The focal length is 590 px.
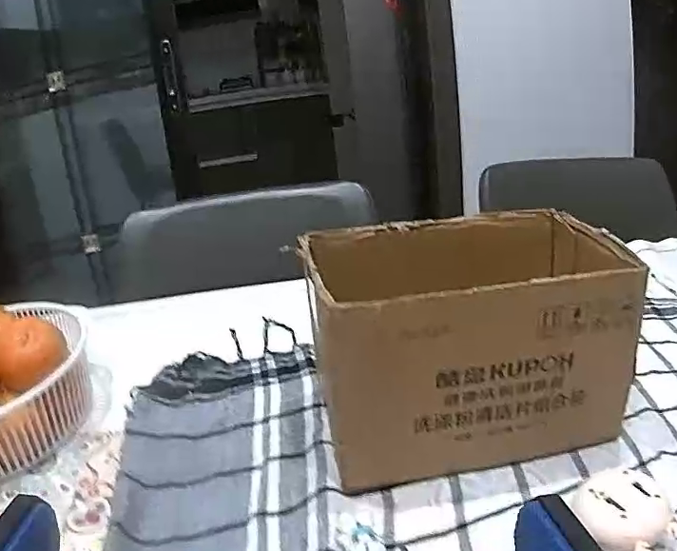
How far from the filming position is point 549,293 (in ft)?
1.177

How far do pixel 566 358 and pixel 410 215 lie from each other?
1537mm

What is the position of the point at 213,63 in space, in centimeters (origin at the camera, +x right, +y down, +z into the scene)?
(-76.6, -136.4, 349.8)

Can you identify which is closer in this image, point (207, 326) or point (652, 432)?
point (652, 432)

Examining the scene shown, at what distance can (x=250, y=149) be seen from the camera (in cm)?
340.3

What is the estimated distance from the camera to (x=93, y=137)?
1.548m

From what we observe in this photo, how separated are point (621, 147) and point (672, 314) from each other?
48.34 inches

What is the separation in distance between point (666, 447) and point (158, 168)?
1506 millimetres

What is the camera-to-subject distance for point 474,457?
40.5 centimetres

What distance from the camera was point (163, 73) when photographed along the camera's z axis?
1491 millimetres

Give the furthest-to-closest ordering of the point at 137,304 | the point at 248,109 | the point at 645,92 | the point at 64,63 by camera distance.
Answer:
1. the point at 248,109
2. the point at 645,92
3. the point at 64,63
4. the point at 137,304

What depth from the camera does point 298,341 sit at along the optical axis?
626 mm

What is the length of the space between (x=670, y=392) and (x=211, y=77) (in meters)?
3.512

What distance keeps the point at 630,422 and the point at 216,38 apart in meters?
3.563

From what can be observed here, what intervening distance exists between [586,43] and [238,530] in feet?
5.379

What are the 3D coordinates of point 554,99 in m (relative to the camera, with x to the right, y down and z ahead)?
(0.631, -0.518, 1.570)

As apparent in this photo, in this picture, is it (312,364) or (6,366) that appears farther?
(312,364)

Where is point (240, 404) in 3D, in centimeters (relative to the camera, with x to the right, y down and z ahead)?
(-9.0, 11.8, 52.3)

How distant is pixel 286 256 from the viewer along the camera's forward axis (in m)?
0.801

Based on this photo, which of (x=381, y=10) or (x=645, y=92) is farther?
(x=645, y=92)

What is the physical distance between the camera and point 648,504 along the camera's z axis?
1.038ft

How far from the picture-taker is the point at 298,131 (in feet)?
11.154

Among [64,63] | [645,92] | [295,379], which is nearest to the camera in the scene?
[295,379]
